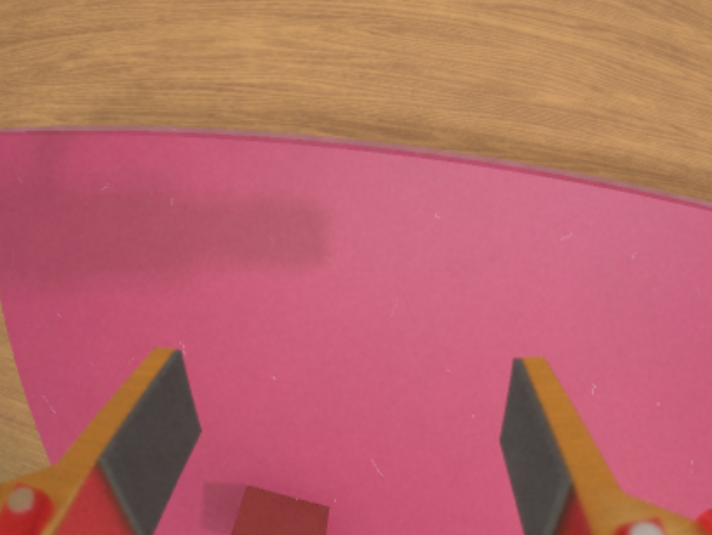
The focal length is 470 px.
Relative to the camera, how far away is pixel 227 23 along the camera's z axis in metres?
0.802

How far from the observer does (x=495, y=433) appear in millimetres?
233

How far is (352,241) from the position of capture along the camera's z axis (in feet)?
0.659

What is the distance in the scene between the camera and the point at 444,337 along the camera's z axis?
0.702 feet

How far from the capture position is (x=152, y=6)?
0.794 meters

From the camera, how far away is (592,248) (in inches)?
7.60

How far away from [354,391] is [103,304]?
14.0cm

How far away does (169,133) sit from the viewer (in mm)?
191

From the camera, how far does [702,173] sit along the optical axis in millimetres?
817

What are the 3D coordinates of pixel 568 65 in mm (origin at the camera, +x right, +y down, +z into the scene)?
(403, -396, 778)

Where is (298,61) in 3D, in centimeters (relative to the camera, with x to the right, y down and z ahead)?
(-11.5, -38.7, 82.2)

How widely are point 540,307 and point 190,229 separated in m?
0.166

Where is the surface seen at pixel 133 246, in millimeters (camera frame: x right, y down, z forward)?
(-109, -10, 210)

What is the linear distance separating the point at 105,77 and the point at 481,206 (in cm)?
96.8

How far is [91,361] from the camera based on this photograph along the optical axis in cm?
23.7
